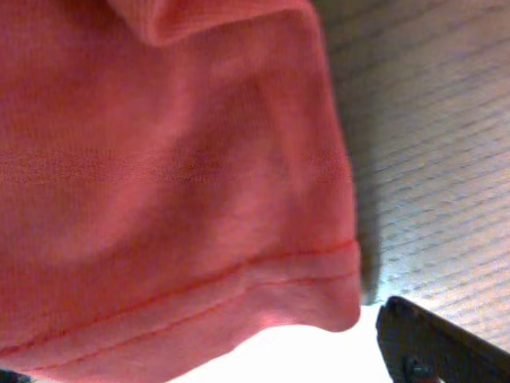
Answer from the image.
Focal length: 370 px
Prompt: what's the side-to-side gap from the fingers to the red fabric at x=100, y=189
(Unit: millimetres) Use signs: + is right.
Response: -20

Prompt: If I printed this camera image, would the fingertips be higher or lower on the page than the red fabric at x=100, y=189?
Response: lower

